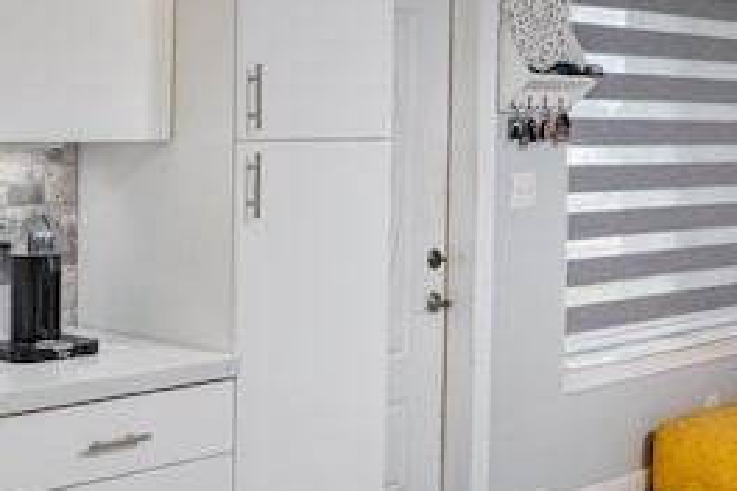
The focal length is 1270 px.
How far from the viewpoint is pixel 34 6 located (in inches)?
105

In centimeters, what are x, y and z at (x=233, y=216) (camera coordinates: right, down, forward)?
(-30, -7, 283)

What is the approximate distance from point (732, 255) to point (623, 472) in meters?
1.24

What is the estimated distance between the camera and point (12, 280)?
8.98 ft

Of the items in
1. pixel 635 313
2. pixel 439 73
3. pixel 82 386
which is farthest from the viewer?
pixel 635 313

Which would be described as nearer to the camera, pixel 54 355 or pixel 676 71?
pixel 54 355

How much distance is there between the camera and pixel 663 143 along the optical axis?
531 cm

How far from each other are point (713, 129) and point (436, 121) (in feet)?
5.94

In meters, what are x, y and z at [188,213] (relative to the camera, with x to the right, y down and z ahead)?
(-0.42, -0.07, 2.91)

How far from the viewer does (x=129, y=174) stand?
3.05m

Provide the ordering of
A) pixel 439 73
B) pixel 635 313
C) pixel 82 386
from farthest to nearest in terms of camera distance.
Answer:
pixel 635 313
pixel 439 73
pixel 82 386

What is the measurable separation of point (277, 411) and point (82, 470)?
1.83ft

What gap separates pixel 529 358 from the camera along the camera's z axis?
4.62 meters

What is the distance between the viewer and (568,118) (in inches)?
184

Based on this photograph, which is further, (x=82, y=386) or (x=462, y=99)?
(x=462, y=99)

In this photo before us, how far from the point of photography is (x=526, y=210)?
179 inches

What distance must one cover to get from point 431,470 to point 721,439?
4.11 ft

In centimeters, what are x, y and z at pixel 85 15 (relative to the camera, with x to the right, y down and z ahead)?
(-63, -51, 277)

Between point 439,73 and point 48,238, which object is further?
point 439,73

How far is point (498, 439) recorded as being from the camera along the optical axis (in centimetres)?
450

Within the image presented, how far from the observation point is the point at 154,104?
292cm

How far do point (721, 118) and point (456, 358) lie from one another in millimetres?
2003

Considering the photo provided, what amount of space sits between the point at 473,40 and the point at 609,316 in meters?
1.37
